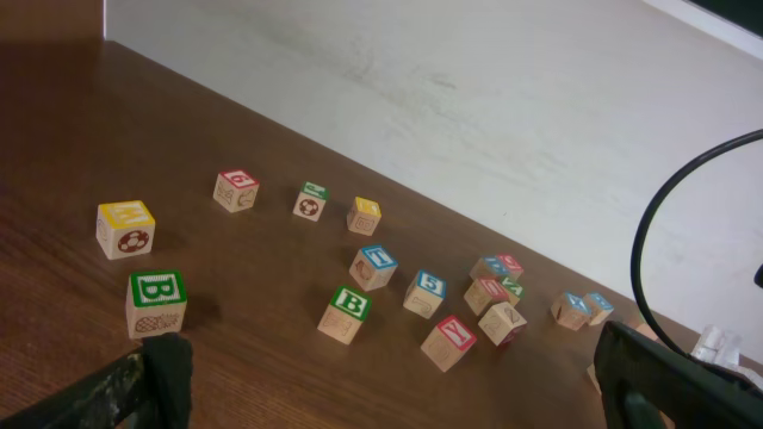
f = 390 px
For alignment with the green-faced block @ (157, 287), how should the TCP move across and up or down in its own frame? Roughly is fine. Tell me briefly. Move the gripper 6 in left and 3 in down.
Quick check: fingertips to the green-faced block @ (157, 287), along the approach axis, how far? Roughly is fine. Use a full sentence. The remaining forward travel before the fingers are even with the green-faced block @ (157, 287) is 5 in.
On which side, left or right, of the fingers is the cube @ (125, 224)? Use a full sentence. Relative to my fingers, the cube @ (125, 224) is on my left.
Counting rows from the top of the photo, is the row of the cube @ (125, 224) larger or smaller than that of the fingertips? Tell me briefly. The row number is smaller for the cube @ (125, 224).
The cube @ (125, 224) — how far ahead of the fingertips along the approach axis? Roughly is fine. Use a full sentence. The along-axis distance from the fingertips to the cube @ (125, 224) works out to 7 in.
